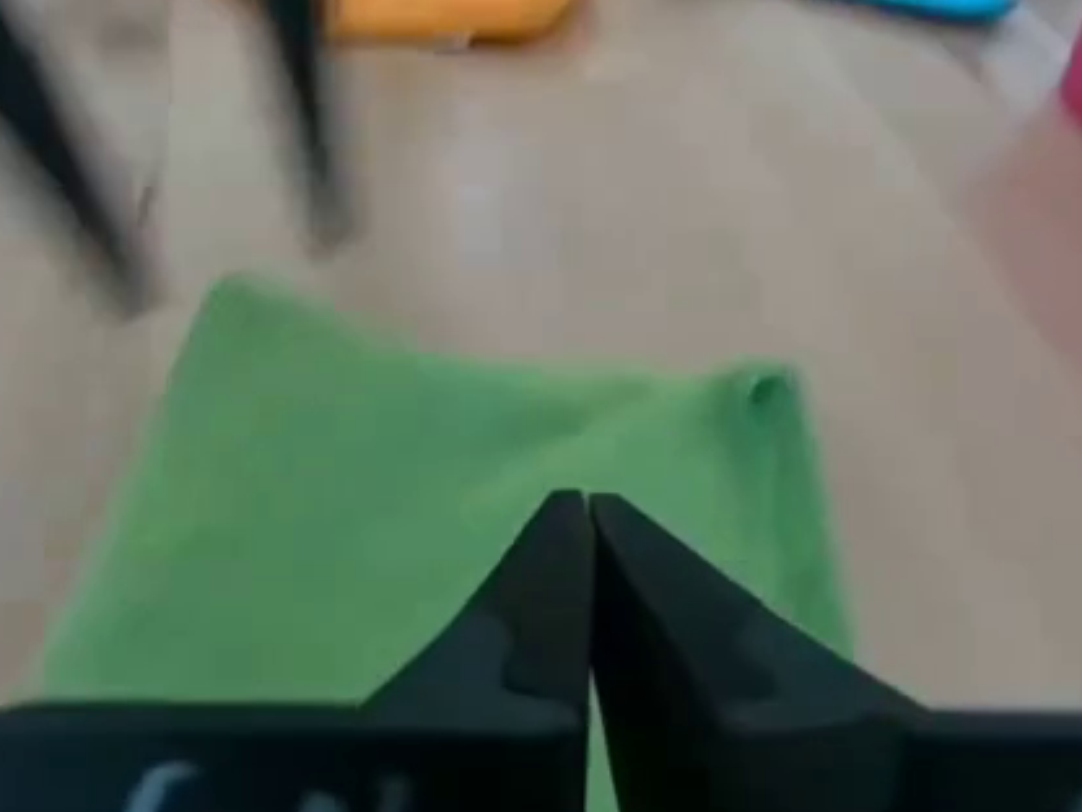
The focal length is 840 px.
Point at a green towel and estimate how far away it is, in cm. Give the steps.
Pixel: (354, 460)
Edges: (123, 489), (818, 489)
Apparent span = 818 - 123 = 695 px
Real span ≈ 15.5 cm
Depth = focal length × real span / apparent span = 840 × 15.5 / 695 = 18.7 cm
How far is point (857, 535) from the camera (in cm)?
18.6
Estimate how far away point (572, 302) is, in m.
0.227
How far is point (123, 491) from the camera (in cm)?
18.3
